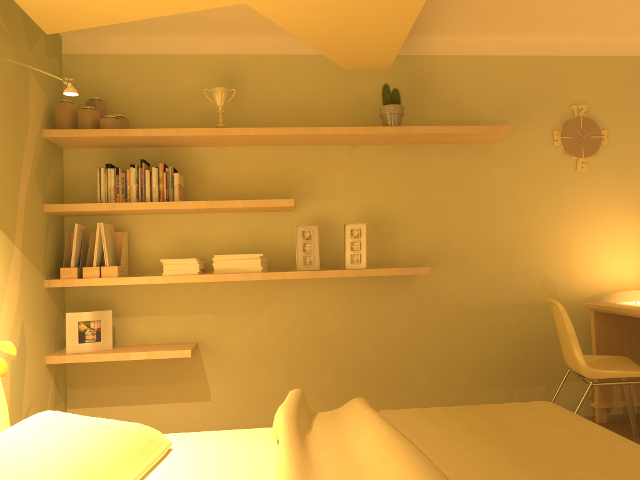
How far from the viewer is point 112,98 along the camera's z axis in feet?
10.8

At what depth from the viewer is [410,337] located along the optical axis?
339 centimetres

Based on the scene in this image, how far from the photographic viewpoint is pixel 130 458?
65.2 inches

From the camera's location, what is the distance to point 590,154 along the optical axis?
11.6ft

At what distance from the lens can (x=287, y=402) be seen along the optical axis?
2.02 meters

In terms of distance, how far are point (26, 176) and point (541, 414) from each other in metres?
2.56

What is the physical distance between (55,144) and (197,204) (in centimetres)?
91

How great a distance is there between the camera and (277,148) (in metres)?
3.37

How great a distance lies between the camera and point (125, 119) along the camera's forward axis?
318 cm

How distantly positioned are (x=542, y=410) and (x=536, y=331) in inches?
56.2

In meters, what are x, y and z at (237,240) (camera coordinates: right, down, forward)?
(-0.50, 0.00, 3.32)

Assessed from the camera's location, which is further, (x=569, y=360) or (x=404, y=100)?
(x=404, y=100)

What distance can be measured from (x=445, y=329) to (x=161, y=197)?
1862 millimetres

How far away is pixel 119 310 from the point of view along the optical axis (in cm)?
324

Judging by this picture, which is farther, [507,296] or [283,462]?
[507,296]

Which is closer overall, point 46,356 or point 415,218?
point 46,356

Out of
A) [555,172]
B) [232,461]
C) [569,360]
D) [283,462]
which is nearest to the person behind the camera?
[283,462]

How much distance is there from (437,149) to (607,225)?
1.20 m

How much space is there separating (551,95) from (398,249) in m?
1.41

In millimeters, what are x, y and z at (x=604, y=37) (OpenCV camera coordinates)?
(1822, -1297, 3554)

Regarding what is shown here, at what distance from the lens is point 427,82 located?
3.48 metres

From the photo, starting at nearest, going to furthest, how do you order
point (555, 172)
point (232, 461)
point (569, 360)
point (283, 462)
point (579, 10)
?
point (283, 462)
point (232, 461)
point (569, 360)
point (579, 10)
point (555, 172)

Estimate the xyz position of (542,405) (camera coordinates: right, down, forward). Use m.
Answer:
(0.88, 0.66, 2.20)
